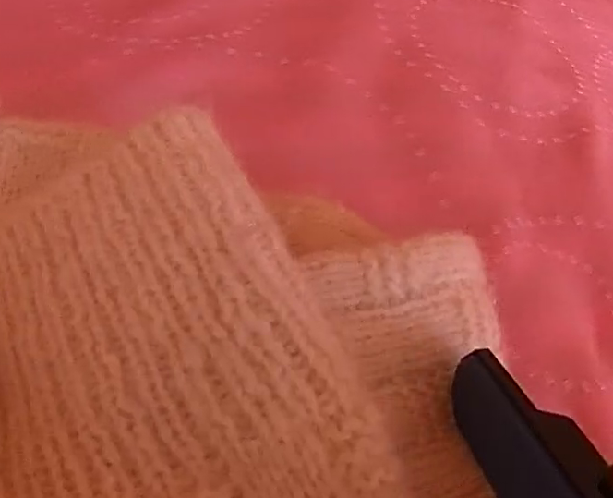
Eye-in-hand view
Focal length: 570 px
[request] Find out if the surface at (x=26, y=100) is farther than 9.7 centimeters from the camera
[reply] yes
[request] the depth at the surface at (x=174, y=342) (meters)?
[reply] about 0.104 meters
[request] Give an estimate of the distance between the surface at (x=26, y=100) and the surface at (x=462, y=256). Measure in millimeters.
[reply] about 140 millimeters
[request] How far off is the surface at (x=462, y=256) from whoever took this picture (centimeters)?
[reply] about 13.3 centimeters
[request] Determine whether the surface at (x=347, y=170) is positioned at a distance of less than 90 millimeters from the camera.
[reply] no
